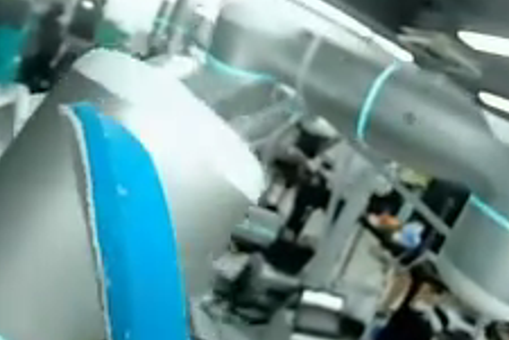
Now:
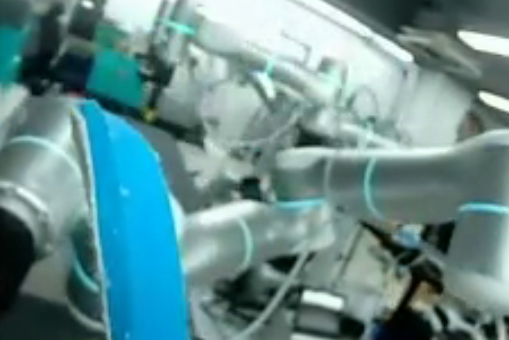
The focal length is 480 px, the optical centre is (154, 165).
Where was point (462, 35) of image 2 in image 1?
[462, 35]
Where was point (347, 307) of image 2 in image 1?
[346, 307]
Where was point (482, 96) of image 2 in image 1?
[482, 96]
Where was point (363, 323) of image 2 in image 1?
[362, 323]
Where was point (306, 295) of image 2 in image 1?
[306, 295]
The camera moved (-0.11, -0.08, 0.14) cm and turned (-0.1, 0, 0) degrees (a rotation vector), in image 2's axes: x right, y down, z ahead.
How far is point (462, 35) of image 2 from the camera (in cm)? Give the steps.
Same point in image 1: (462, 35)
Lens distortion: too large to triangulate
Depth by eye ≈ 410.1 cm
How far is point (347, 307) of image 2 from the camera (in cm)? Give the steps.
Same point in image 1: (346, 307)
Lens distortion: too large to triangulate
Depth by eye ≈ 200.6 cm
